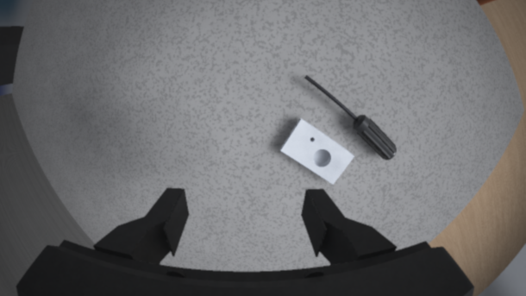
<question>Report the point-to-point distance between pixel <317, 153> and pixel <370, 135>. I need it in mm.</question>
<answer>Around 60 mm</answer>
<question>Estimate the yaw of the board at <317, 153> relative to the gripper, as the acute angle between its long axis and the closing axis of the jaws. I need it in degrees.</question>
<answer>Around 29°</answer>
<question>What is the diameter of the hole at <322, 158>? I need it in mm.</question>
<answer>Around 19 mm</answer>
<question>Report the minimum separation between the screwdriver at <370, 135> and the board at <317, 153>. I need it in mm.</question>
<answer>Around 20 mm</answer>
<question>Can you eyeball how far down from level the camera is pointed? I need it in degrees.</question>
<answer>Around 73°</answer>
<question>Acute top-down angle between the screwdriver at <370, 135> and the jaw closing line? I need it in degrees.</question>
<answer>Around 34°</answer>
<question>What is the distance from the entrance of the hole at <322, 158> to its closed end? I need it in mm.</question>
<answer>Around 11 mm</answer>
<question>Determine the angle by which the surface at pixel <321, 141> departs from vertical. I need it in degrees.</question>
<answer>Around 90°</answer>
